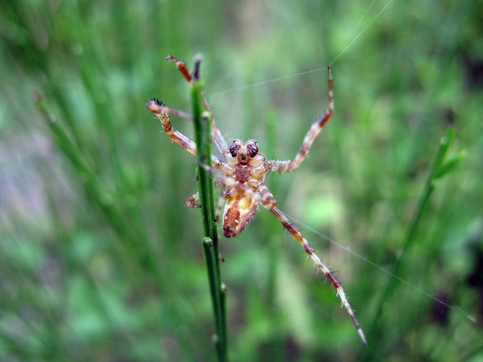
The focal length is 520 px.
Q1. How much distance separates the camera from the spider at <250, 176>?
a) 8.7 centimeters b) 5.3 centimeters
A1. b)

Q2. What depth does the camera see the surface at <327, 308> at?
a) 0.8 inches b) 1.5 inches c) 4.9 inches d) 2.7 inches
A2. d)

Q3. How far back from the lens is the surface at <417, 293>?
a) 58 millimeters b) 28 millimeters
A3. a)

